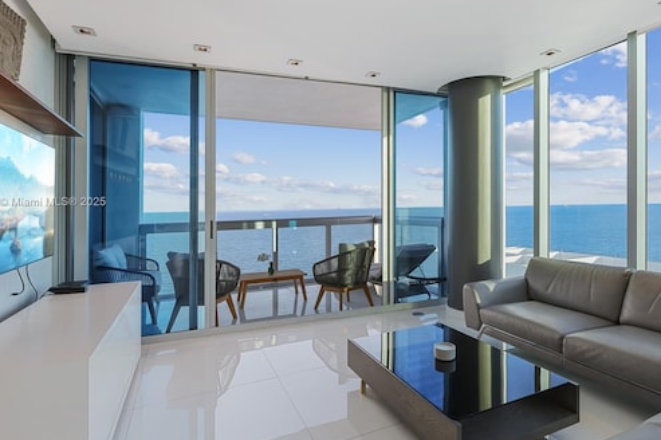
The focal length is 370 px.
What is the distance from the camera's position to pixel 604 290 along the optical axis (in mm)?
2755

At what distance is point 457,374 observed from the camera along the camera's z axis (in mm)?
2075

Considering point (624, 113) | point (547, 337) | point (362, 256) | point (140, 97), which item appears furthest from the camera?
point (362, 256)

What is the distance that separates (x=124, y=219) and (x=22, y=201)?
133cm

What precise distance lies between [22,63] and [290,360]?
111 inches

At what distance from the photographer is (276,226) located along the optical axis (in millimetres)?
5233

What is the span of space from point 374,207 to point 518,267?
2.32 m

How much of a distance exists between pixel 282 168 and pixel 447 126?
4725 mm

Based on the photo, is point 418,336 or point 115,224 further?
point 115,224

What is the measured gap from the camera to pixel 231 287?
3992 mm

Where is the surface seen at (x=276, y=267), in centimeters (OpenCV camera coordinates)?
(-70, 63, 515)

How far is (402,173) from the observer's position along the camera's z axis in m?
4.52

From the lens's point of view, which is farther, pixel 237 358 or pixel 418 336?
pixel 237 358

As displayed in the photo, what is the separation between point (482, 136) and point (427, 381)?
2903 mm

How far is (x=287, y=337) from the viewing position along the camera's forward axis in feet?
12.1

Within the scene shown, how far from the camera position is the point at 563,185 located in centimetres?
364

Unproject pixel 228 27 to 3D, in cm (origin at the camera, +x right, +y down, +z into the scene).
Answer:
(-76, -145, 282)

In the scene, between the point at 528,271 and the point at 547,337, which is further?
the point at 528,271

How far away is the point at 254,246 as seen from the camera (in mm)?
5211

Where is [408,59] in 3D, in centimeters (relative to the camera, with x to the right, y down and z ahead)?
(74, -151, 338)

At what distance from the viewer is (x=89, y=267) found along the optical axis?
358cm

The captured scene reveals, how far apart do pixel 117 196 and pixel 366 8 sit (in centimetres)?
277

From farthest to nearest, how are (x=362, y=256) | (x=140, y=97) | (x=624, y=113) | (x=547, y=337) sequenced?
(x=362, y=256)
(x=140, y=97)
(x=624, y=113)
(x=547, y=337)
